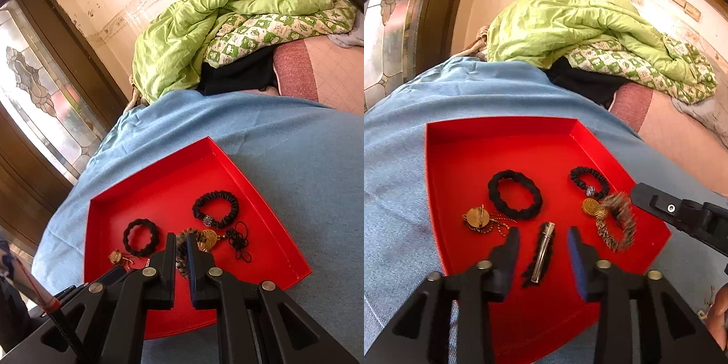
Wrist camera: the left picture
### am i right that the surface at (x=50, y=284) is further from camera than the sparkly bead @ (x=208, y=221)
yes

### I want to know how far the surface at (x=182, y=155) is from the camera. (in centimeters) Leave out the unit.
27.6

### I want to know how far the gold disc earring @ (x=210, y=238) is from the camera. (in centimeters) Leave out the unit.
18.1

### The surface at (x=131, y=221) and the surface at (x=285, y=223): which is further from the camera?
surface at (x=131, y=221)

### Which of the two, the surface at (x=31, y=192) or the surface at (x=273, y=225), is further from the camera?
surface at (x=31, y=192)

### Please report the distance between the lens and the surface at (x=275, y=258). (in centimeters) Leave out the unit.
14.0

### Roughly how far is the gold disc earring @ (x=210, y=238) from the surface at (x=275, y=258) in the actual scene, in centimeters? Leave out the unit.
7.6

